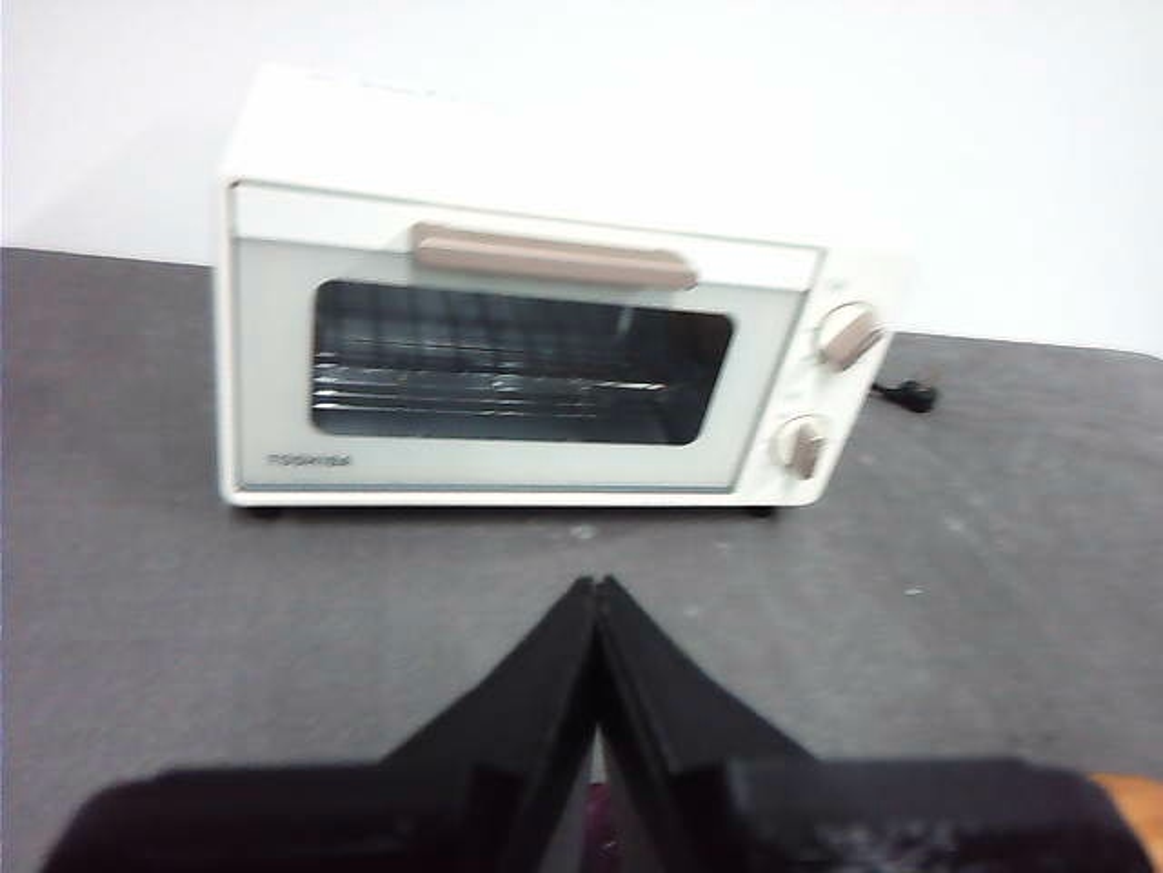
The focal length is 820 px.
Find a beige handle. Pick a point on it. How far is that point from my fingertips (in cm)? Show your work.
Where the fingertips would meet: pixel (602, 636), depth ≈ 12.3 cm
Beige handle: pixel (438, 246), depth ≈ 35.6 cm
Ahead = object depth - fingertip depth = 35.6 - 12.3 = 23.3 cm
Right of the fingertips ≈ -6.9 cm
Down from the fingertips ≈ -11.2 cm
Distance = √(ahead² + right² + down²) = √(23.3² + (-6.9)² + (-11.2)²) = 26.8 cm
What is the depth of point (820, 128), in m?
0.786
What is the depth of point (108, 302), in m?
0.635
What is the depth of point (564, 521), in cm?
52.2
